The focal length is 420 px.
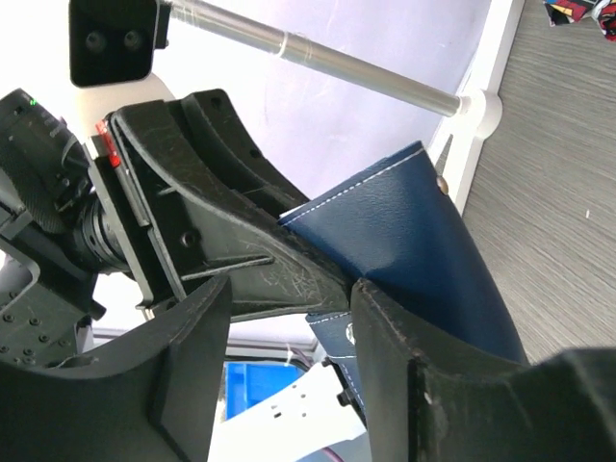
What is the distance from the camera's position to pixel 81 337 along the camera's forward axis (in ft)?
0.882

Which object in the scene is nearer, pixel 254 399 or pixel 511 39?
pixel 511 39

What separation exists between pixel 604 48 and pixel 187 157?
0.388m

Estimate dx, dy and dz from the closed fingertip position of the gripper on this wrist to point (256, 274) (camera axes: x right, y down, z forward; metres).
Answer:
(-0.014, -0.002, 0.022)

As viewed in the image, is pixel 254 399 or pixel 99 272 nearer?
pixel 99 272

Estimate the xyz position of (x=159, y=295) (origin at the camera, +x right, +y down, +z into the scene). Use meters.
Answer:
(-0.068, 0.030, 0.189)

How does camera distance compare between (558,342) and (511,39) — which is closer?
(558,342)

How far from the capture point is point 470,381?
0.153ft

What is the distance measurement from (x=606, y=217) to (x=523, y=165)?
0.105 meters

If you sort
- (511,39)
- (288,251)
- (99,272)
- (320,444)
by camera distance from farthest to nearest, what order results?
(511,39) → (320,444) → (99,272) → (288,251)

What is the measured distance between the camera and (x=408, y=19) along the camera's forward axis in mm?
547

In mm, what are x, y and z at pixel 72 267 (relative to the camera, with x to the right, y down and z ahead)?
(-146, 22, 253)

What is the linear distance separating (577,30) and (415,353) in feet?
1.467

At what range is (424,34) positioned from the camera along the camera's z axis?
0.562 m

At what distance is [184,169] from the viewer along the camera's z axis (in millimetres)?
168

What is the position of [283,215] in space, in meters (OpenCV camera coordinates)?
(-0.010, -0.006, 0.162)

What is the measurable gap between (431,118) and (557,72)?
0.738 feet

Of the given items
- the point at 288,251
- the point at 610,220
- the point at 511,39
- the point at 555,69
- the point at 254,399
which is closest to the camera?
the point at 288,251

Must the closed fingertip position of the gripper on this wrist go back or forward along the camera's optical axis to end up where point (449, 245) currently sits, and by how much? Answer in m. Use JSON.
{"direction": "back", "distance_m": 0.019}

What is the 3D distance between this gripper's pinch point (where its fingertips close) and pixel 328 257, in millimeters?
18

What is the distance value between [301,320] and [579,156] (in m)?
0.521

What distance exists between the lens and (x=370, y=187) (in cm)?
12.9

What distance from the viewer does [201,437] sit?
100mm

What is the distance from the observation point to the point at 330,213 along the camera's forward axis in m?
0.142

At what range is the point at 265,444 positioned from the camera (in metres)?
0.372

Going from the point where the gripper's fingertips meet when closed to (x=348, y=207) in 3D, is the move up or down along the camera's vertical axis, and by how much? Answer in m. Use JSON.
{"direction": "up", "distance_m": 0.028}

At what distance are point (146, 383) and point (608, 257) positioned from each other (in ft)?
1.249
